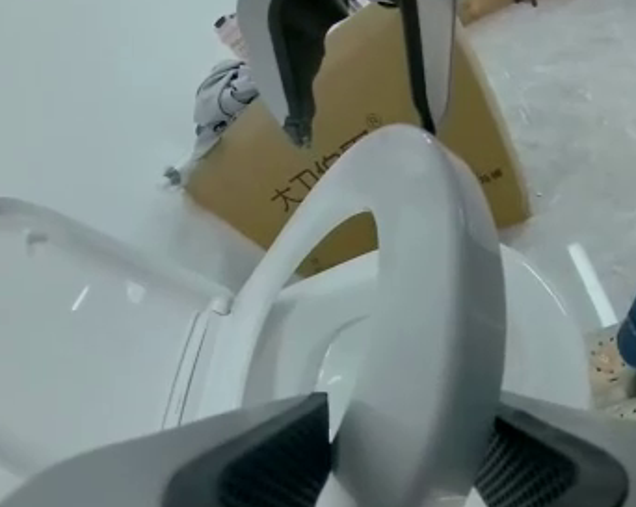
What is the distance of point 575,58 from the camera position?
771 millimetres

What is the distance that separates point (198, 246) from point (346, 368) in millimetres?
570

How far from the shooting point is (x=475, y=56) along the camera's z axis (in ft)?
1.382

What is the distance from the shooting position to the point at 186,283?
504 mm

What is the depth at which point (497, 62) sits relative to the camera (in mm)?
1140

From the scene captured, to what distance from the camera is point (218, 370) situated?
0.429 metres

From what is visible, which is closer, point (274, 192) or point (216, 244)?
point (274, 192)

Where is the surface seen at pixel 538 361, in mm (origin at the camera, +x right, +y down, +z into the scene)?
(150, 78, 149)

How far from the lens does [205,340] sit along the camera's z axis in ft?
1.512

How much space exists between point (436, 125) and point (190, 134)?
0.980m

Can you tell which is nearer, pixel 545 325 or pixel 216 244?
pixel 545 325

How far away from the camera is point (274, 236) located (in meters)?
0.901

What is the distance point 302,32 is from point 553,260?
2.279 feet

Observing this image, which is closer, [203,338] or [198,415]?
[198,415]

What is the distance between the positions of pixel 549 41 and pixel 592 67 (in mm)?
456

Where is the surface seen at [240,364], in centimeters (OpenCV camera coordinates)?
(-11.6, 15.8, 39.9)

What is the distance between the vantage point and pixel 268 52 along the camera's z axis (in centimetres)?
13.5
